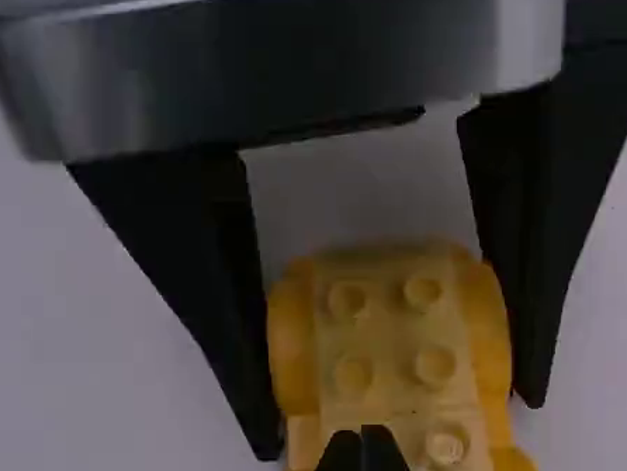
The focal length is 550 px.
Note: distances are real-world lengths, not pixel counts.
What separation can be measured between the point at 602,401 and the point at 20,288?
0.169 m

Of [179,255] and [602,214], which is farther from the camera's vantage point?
[602,214]

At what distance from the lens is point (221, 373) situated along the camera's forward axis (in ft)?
0.368

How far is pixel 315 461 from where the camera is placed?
0.108 metres

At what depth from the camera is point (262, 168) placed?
185mm

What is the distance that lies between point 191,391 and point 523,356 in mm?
87

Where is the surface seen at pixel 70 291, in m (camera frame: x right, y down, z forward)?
(-0.072, 0.017, 0.169)

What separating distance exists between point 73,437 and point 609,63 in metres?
0.150

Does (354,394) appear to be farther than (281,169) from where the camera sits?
No

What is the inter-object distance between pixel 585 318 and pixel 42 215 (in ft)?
0.554

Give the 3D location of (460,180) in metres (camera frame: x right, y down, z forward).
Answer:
(0.047, -0.017, 0.173)

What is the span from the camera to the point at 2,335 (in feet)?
0.542

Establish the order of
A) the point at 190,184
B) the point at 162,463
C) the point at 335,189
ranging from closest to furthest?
the point at 190,184 < the point at 162,463 < the point at 335,189

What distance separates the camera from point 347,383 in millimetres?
110

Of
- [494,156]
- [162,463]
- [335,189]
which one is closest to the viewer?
[494,156]

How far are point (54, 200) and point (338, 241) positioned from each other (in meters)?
0.095

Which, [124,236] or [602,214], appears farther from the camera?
[602,214]

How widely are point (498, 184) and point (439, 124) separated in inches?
2.90

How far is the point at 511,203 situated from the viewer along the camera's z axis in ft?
0.363

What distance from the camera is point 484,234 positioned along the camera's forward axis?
12.9 centimetres

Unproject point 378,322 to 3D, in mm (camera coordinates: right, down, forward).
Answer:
(14, 18, 114)

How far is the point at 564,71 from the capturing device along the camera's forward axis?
0.088m

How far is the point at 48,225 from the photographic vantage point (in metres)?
0.182
